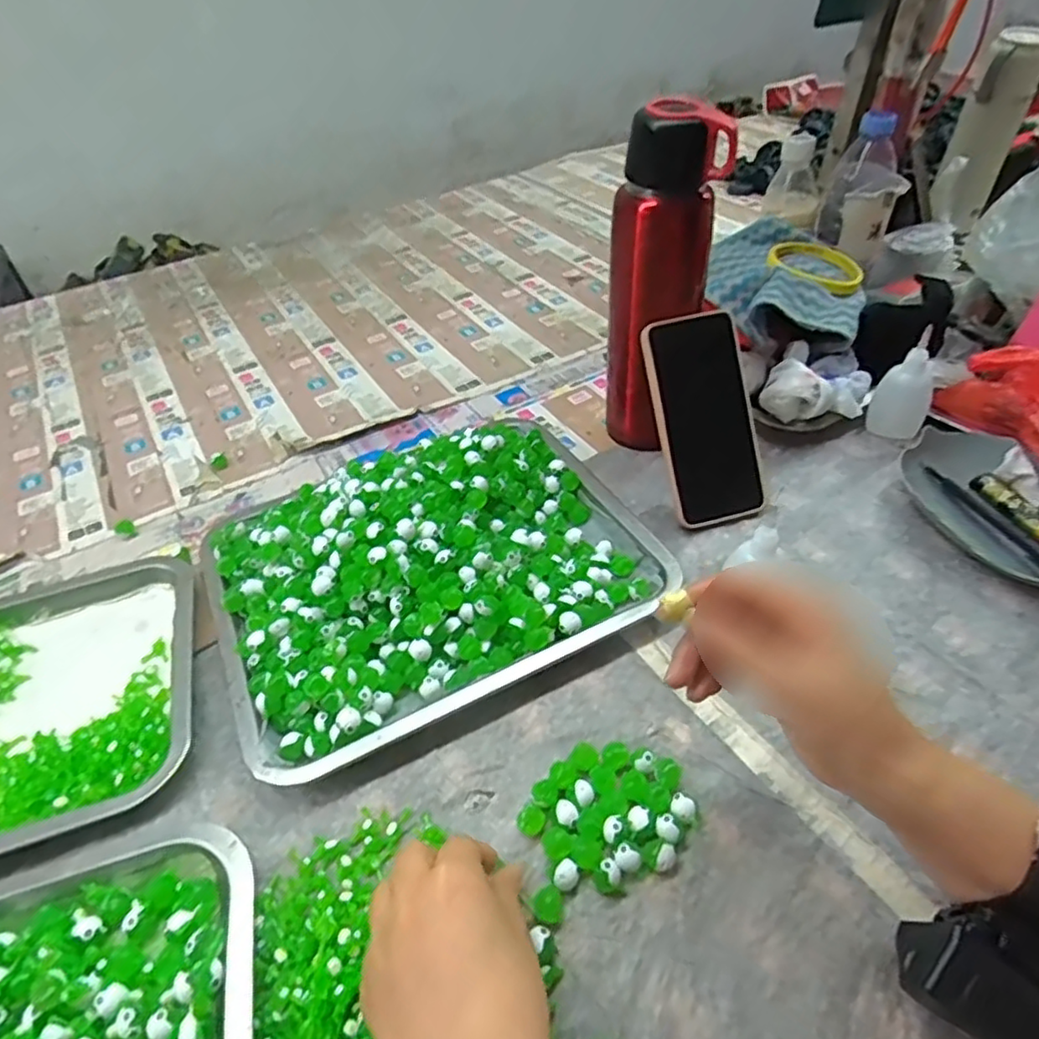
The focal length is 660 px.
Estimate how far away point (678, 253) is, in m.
0.499
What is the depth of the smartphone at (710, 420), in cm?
52.2
